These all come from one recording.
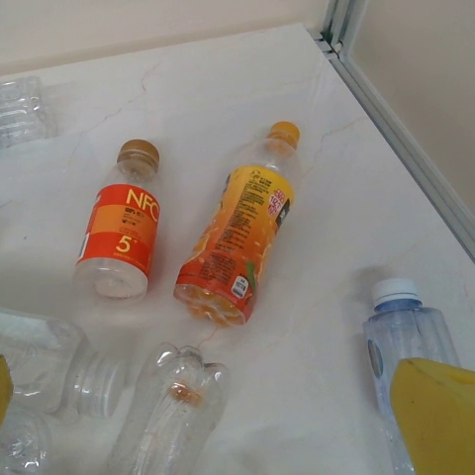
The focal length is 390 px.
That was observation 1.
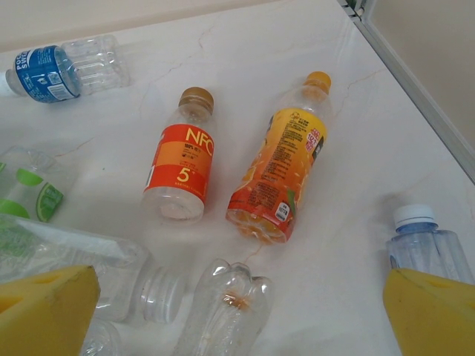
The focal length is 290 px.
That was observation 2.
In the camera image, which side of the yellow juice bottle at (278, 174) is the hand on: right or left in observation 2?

left

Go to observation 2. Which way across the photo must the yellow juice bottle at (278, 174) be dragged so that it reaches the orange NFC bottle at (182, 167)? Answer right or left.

left

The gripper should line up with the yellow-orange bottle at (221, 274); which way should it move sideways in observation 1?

right

